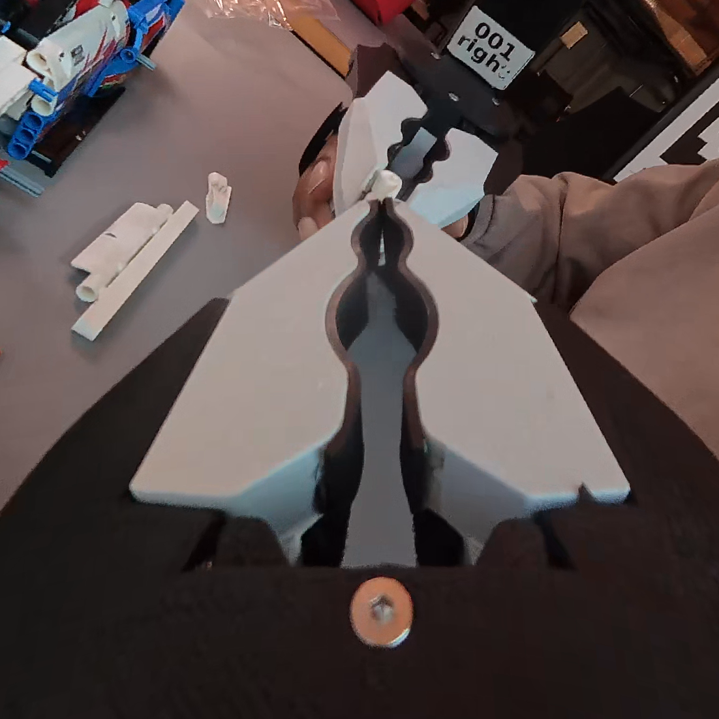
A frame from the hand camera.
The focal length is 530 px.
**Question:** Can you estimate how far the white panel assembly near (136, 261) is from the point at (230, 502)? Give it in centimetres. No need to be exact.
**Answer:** Roughly 17 centimetres

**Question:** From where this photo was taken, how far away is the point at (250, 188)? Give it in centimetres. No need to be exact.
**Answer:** Roughly 32 centimetres

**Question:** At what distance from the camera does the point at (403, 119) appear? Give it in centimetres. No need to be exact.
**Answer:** Roughly 20 centimetres

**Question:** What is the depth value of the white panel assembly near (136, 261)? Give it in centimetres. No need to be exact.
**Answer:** Roughly 21 centimetres

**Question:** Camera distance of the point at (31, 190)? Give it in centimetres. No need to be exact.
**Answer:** Roughly 19 centimetres

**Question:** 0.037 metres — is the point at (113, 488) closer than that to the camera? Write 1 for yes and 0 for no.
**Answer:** 0

